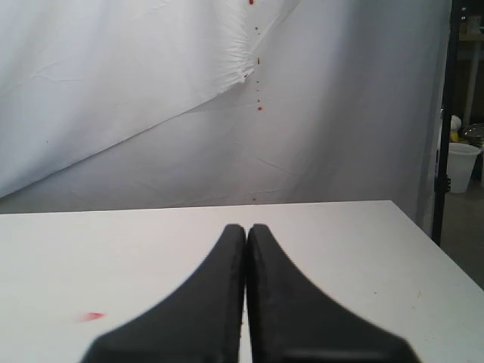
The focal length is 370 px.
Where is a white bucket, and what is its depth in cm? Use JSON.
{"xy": [461, 167], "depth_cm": 242.4}
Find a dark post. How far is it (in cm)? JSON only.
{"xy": [446, 113], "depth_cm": 93.6}
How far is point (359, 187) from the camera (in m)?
1.028
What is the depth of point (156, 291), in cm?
47.3
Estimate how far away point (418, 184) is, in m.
1.033
